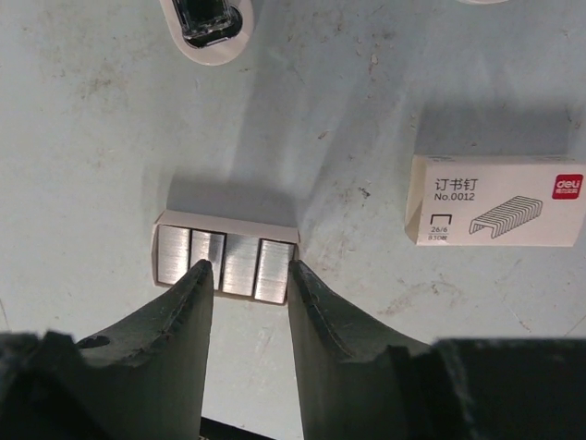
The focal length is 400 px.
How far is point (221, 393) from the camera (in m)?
0.203
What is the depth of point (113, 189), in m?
0.160
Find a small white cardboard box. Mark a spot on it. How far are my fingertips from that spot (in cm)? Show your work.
Where the fingertips would meet: at (248, 270), depth: about 14.9 cm
Small white cardboard box: at (485, 201), depth: about 13.2 cm
Forward = object depth - fingertip depth = 13.2 - 14.9 = -1.7 cm
Right of the fingertips: about 7.9 cm
Down from the fingertips: about -2.5 cm
Distance = sqrt(forward^2 + right^2 + down^2) = sqrt((-1.7)^2 + 7.9^2 + (-2.5)^2) = 8.5 cm
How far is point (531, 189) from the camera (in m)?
0.130
